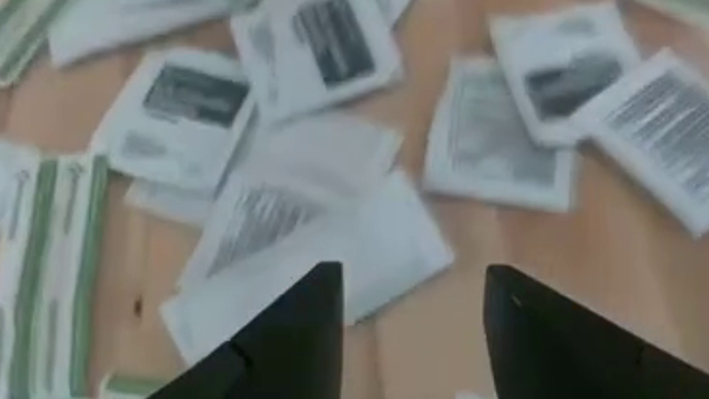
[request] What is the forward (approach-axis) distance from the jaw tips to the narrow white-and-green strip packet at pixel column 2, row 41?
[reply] Estimated 15.6 centimeters.
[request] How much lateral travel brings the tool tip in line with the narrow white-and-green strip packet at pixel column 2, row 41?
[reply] Best guess: 15.6 centimeters left.
